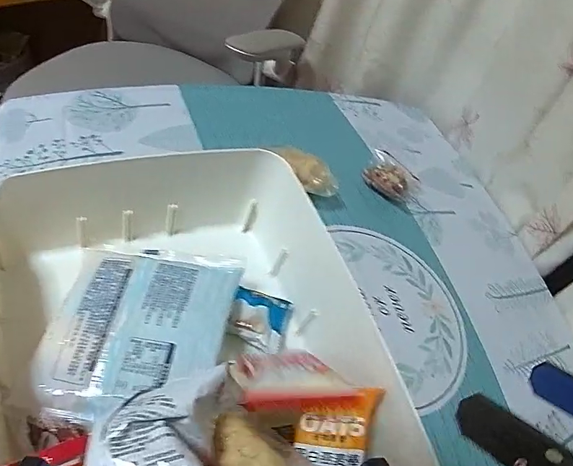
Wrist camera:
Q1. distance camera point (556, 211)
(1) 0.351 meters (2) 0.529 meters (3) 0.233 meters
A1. 2

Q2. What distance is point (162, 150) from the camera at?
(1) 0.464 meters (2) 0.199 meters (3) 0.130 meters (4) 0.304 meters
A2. 1

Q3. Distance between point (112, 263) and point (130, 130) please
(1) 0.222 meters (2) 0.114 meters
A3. 1

